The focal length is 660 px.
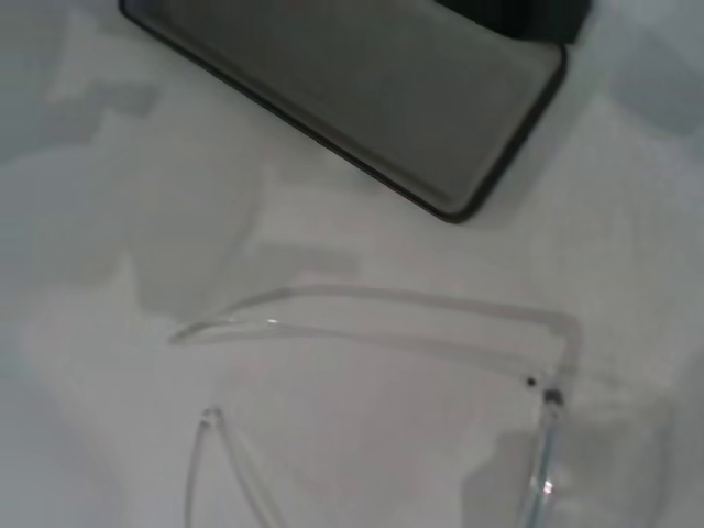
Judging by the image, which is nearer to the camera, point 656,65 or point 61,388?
point 656,65

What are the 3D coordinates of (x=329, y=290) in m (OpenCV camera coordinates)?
(-0.011, 0.009, 0.244)

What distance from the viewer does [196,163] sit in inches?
10.43

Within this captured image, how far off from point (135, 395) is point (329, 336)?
85 millimetres

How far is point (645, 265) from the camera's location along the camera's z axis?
0.695 ft

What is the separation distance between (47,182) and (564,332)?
0.218 m

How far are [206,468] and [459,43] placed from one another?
17.9 centimetres

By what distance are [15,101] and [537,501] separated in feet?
0.871

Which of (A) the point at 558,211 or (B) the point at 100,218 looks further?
(B) the point at 100,218

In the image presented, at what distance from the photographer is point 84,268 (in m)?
0.277

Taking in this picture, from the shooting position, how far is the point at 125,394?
26.7cm

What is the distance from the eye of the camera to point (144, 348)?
26.6 cm

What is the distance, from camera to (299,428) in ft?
0.798

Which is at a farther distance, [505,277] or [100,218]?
[100,218]

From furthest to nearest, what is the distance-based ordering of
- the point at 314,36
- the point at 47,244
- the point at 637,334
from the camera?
the point at 47,244 > the point at 314,36 > the point at 637,334

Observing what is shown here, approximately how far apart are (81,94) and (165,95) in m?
0.040

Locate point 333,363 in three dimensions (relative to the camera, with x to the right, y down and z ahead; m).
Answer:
(-0.009, 0.035, 0.241)

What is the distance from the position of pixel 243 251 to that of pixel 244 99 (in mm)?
60

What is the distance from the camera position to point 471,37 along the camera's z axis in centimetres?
22.5

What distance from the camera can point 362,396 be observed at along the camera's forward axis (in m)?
0.237

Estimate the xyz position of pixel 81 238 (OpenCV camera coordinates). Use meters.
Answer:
(-0.115, -0.012, 0.278)

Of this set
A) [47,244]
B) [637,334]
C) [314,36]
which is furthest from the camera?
[47,244]

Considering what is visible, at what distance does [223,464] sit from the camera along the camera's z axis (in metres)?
0.252
